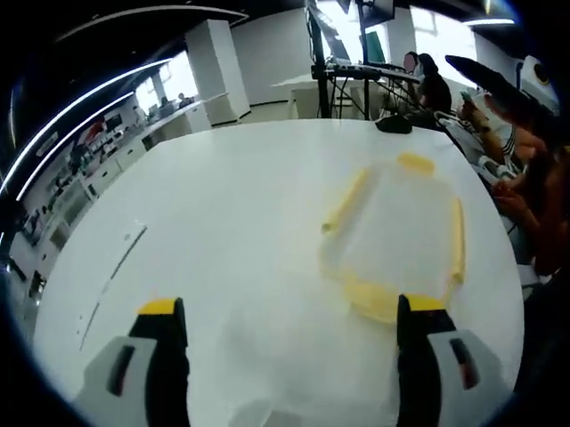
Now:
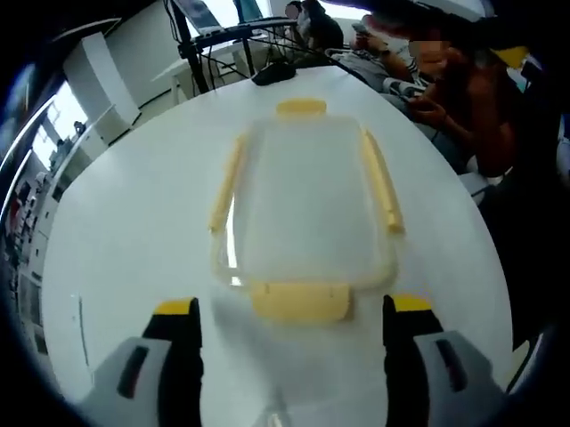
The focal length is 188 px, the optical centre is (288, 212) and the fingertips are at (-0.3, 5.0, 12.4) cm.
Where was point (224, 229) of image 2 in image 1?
[335, 233]
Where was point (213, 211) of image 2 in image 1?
[332, 213]
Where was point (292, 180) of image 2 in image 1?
[396, 217]
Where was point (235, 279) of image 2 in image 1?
[333, 273]
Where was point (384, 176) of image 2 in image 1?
[461, 237]
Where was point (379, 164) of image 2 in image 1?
[461, 226]
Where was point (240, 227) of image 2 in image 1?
[349, 236]
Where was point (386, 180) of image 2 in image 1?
[462, 240]
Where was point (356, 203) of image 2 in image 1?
[436, 249]
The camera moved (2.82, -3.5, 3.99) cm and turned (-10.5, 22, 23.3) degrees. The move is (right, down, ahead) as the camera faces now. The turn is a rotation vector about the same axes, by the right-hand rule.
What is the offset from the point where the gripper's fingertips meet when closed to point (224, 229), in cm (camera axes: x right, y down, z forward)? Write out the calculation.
Same point in image 1: (335, 233)
Lens distortion: too large to triangulate
Depth: about 15.8 cm
Right of the camera: about -5.6 cm
Down from the camera: about 1.5 cm
From the fingertips = (right, down, depth) - fingertips = (-5.6, 1.5, 15.8) - (-0.3, 5.0, 12.4) = (-5.3, -3.5, 3.4) cm
Would closing now pinch that exact spot? no
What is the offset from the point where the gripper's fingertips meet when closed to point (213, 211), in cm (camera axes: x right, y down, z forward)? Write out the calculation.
Same point in image 1: (332, 213)
Lens distortion: too large to triangulate
Depth: about 15.9 cm
Right of the camera: about -6.8 cm
Down from the camera: about -0.1 cm
From the fingertips = (right, down, depth) - fingertips = (-6.8, -0.1, 15.9) - (-0.3, 5.0, 12.4) = (-6.5, -5.1, 3.5) cm
Would closing now pinch that exact spot? no
